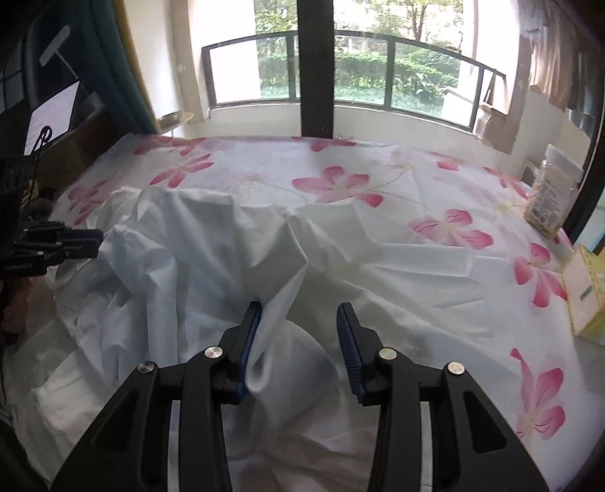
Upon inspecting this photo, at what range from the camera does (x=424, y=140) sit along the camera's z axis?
1.481 metres

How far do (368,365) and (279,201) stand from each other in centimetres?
19.1

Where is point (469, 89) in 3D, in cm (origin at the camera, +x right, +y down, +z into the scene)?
(135.0, -128.0, 114.8)

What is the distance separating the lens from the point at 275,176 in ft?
0.900

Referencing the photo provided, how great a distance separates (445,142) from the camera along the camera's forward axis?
142.5 cm

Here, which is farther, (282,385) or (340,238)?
(340,238)

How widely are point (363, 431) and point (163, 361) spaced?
0.112m

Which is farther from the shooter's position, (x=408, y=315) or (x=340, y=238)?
(x=340, y=238)

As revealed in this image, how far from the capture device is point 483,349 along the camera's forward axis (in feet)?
0.335

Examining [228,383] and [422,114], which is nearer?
[228,383]

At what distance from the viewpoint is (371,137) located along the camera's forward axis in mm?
1583

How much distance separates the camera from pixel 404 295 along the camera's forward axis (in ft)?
0.453

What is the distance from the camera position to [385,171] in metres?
0.273

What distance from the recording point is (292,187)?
0.253 meters

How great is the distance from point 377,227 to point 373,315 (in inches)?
3.44

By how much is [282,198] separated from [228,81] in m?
2.041

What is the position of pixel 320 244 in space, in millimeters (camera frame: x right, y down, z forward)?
(12, -3, 140)
